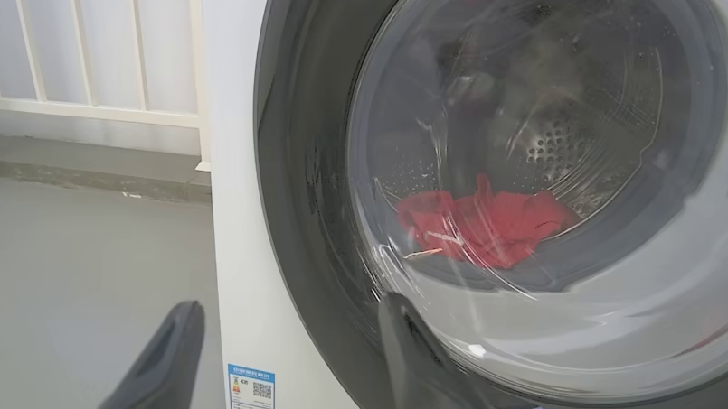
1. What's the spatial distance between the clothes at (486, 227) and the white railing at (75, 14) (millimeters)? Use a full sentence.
The straight-line distance between the clothes at (486, 227) and the white railing at (75, 14) is 1035 millimeters.
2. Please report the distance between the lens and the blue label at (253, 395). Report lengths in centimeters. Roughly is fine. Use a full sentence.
Measured from the camera, the blue label at (253, 395) is 53 centimeters away.
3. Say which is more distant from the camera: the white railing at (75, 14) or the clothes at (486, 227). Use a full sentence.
Looking at the white railing at (75, 14) and the clothes at (486, 227), the one further back is the white railing.
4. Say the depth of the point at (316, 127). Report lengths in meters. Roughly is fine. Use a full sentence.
The point at (316, 127) sits 0.38 meters from the camera.
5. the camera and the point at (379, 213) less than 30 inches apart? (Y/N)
Y
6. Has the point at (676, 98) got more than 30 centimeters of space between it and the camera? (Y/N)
Y
